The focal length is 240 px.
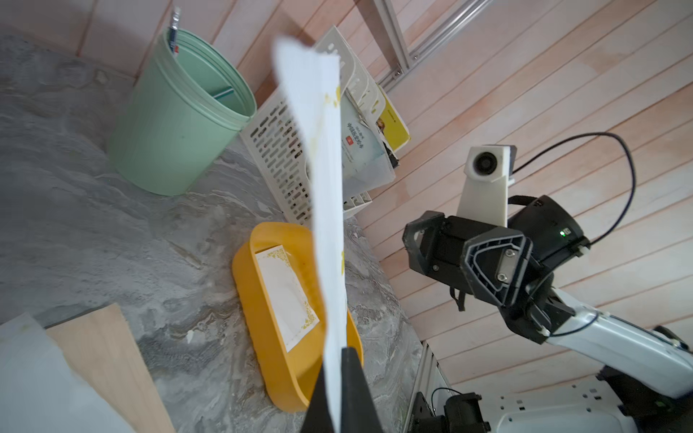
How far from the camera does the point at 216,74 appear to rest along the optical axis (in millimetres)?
302

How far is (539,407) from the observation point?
0.402 meters

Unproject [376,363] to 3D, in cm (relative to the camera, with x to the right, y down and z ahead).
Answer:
(7.5, 27.6, 50.3)

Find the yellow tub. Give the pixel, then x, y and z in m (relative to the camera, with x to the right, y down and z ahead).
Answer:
[251,300], at (-0.110, 0.092, 0.303)

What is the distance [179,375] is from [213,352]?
1.48 inches

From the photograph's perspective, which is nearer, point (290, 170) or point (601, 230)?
point (290, 170)

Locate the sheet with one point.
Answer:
(327, 195)

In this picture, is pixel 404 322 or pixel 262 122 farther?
pixel 404 322

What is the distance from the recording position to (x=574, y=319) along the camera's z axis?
11.66 inches

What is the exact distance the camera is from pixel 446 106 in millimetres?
702

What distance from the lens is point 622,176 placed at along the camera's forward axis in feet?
1.857

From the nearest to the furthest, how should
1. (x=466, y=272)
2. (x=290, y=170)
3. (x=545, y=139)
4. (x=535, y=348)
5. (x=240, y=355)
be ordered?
(x=466, y=272), (x=240, y=355), (x=290, y=170), (x=545, y=139), (x=535, y=348)

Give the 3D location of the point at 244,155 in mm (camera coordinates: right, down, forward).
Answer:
(-194, -124, 489)

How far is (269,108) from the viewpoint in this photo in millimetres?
476

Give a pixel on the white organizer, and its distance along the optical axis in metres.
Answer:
(278, 150), 0.485 metres

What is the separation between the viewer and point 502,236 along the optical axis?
0.695ft

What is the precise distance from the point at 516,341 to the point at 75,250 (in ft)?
2.996

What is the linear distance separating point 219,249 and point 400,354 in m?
0.496

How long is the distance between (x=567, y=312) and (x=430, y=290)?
47.6 centimetres

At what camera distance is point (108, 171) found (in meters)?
0.280
